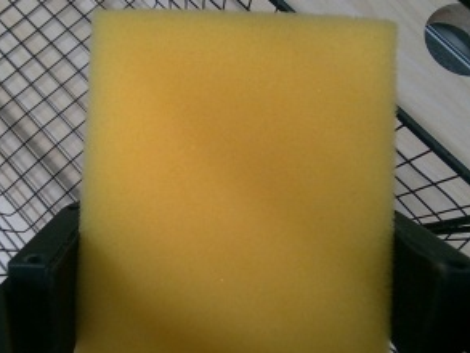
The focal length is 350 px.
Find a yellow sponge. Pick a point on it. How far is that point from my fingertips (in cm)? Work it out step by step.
Where the fingertips would meet: at (217, 212), depth: about 11.2 cm
Yellow sponge: at (236, 199), depth: about 7.0 cm
Ahead = object depth - fingertip depth = 7.0 - 11.2 = -4.2 cm
Right of the fingertips: about 0.0 cm
Down from the fingertips: about -0.5 cm
Distance = sqrt(ahead^2 + right^2 + down^2) = sqrt((-4.2)^2 + 0.0^2 + (-0.5)^2) = 4.2 cm
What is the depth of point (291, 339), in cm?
7.1
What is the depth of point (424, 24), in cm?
21.7
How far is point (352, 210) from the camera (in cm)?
7.1
